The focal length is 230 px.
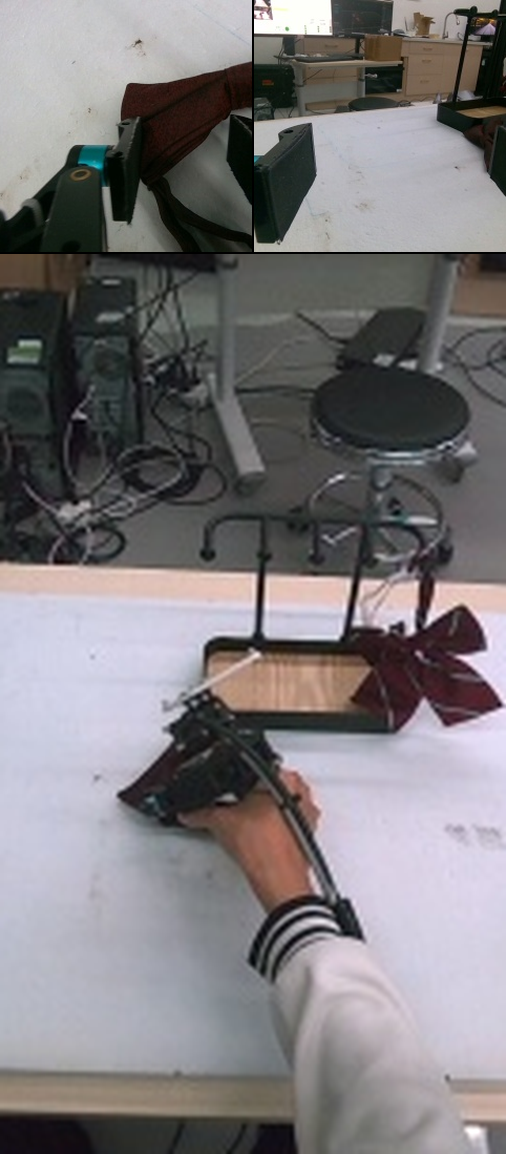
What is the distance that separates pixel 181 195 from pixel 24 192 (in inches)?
3.55

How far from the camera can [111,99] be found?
134mm

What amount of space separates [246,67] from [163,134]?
0.151 ft

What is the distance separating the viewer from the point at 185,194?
10.5cm

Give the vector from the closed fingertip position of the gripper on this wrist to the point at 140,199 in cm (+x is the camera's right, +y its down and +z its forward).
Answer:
(-2.0, 2.8, 0.3)

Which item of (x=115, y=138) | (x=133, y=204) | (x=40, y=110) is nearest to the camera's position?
(x=133, y=204)

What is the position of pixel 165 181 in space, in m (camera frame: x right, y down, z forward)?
(0.019, 0.027, 0.108)

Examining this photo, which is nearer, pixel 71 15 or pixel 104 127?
pixel 104 127

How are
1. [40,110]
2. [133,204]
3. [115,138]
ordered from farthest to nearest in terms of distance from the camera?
[40,110] > [115,138] > [133,204]

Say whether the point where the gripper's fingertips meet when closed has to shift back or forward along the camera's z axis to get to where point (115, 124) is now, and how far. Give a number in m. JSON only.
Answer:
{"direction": "forward", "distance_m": 0.020}

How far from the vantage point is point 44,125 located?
0.148 metres

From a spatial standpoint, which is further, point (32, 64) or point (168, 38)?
point (32, 64)

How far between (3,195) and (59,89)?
0.231 ft

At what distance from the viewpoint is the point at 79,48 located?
0.154 metres

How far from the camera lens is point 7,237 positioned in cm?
5.6

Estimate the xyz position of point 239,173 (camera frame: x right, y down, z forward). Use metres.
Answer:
(0.042, 0.018, 0.079)

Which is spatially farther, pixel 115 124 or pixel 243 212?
pixel 115 124

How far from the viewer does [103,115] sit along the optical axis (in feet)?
0.438

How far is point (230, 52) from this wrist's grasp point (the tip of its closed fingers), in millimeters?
55

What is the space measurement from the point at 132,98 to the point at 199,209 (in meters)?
0.060

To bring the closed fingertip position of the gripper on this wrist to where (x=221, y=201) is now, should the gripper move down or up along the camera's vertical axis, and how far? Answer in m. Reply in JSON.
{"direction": "down", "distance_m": 0.026}

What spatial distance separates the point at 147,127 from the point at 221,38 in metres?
0.068

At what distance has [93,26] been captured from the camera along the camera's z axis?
155 millimetres

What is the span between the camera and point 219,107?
0.084 meters

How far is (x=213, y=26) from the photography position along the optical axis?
0.396 feet

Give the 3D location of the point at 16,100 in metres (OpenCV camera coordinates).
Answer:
(-0.071, -0.017, 0.163)

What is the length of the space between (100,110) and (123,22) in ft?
0.195
